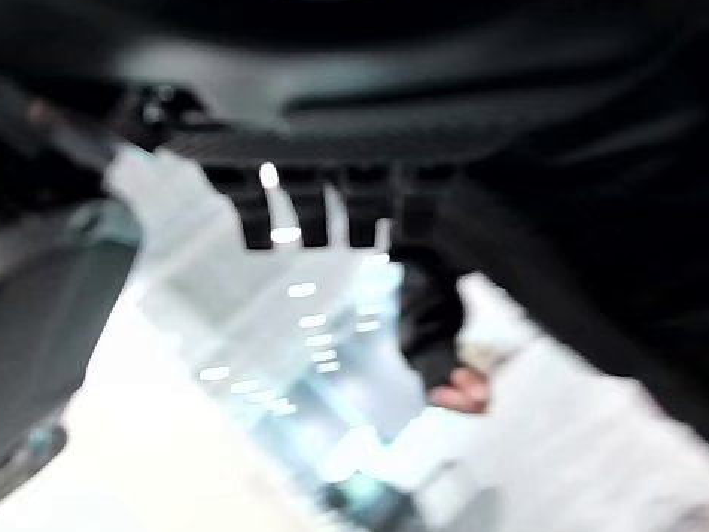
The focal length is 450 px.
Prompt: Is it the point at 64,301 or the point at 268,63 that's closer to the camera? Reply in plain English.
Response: The point at 268,63 sits closer.

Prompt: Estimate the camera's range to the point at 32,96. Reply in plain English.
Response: Looks like 2.4 in.

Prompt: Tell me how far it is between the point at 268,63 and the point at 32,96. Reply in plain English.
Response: I'd say 1.4 in.

